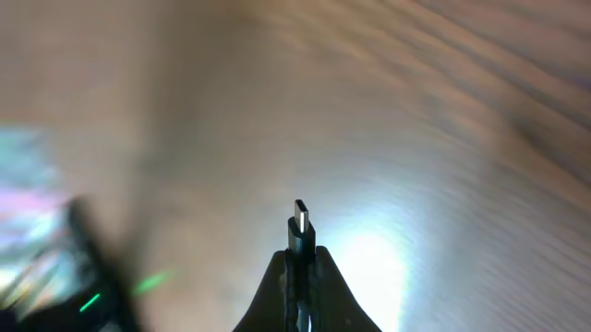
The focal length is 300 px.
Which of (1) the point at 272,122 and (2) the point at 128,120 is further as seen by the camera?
(2) the point at 128,120

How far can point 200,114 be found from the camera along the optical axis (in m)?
0.274

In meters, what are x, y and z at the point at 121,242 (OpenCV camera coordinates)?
(-0.224, 0.101, 0.389)

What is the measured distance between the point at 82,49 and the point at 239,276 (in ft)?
1.376

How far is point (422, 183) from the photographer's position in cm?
16.1

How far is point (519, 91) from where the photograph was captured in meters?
0.134

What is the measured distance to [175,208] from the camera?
0.306 metres

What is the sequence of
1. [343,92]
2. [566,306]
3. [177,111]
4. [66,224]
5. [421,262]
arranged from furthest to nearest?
[66,224] → [177,111] → [343,92] → [421,262] → [566,306]

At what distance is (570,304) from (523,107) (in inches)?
3.42

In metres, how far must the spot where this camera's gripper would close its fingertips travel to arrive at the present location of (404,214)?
0.096

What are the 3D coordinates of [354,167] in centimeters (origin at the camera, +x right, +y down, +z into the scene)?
(3.8, 0.2, 18.4)

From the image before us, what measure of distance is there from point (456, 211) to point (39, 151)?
0.735 meters

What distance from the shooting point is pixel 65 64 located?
19.02 inches

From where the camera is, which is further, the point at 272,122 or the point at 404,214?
the point at 272,122

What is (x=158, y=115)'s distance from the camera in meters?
0.319

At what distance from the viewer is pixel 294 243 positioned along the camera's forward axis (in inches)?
3.56

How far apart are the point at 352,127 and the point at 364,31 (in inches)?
2.24

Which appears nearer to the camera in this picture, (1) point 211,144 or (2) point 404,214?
(2) point 404,214

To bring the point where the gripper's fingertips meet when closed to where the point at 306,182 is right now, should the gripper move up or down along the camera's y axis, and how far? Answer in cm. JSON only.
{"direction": "up", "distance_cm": 2.3}

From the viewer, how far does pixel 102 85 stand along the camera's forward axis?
1.314 feet

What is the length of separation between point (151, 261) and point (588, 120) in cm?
38.2

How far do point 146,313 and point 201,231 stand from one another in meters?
0.164

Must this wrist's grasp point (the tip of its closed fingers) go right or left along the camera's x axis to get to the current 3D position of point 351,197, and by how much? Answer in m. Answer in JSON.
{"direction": "right", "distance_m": 0.037}

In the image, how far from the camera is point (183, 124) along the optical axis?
29.2 centimetres

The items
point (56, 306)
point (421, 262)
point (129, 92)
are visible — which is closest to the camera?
point (421, 262)

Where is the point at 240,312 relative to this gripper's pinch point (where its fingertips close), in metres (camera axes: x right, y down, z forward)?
(-0.044, 0.091, 0.159)

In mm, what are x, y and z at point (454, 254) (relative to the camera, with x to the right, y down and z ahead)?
(83, 46, 152)
